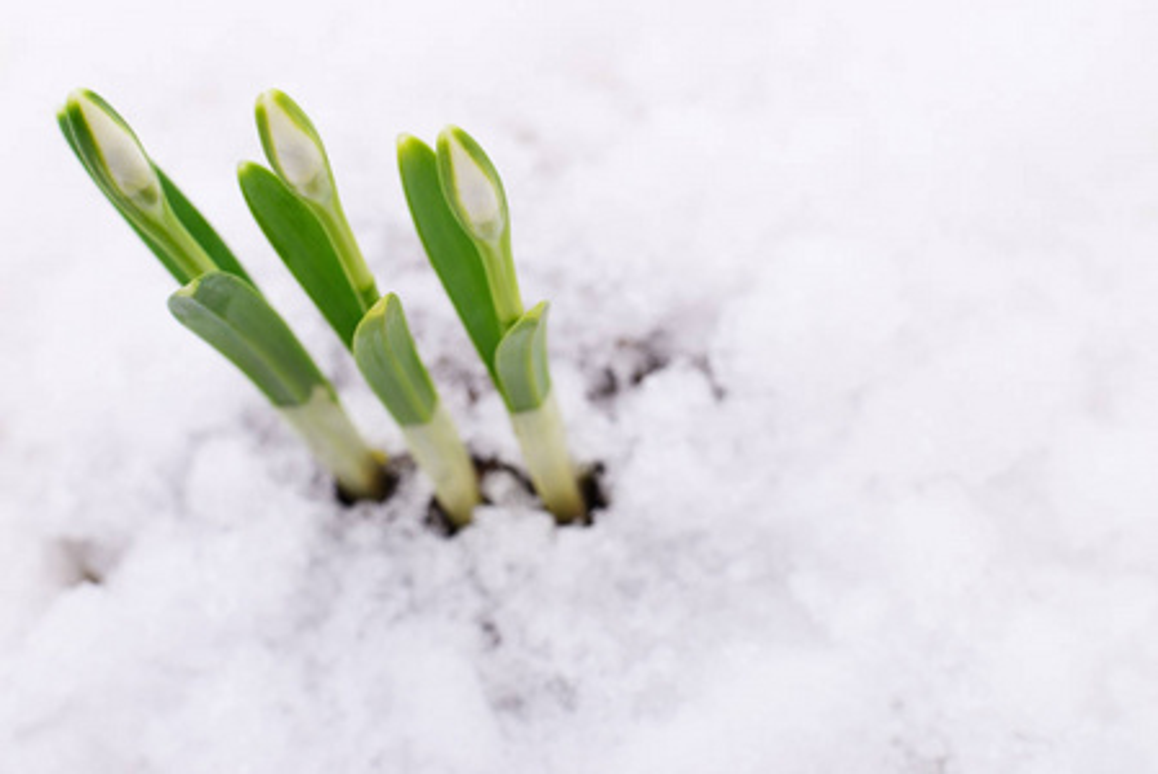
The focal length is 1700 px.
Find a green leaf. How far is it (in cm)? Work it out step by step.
Position in the image: (450, 248)
Edges: (403, 138), (496, 383)
Apparent span = sqrt((496 - 403)**2 + (383 - 138)**2) = 262 px
Real span ~ 4.1 cm
Distance from the camera = focal length * real span / apparent span = 1700 * 4.1 / 262 = 26.6 cm
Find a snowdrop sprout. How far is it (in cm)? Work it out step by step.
Position in the image: (217, 292)
Edges: (68, 101), (377, 494)
Apparent span = sqrt((377 - 68)**2 + (494 - 101)**2) = 500 px
Real span ~ 7.6 cm
Distance from the camera = focal length * real span / apparent span = 1700 * 7.6 / 500 = 25.8 cm
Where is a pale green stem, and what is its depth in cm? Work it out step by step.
Position in the image: (550, 460)
Edges: (532, 408), (568, 519)
Apparent span = sqrt((568 - 532)**2 + (519 - 408)**2) = 117 px
Real span ~ 2.1 cm
Distance from the camera = focal length * real span / apparent span = 1700 * 2.1 / 117 = 30.5 cm
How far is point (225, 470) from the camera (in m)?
0.325
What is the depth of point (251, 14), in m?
0.395
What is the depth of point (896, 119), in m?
0.359
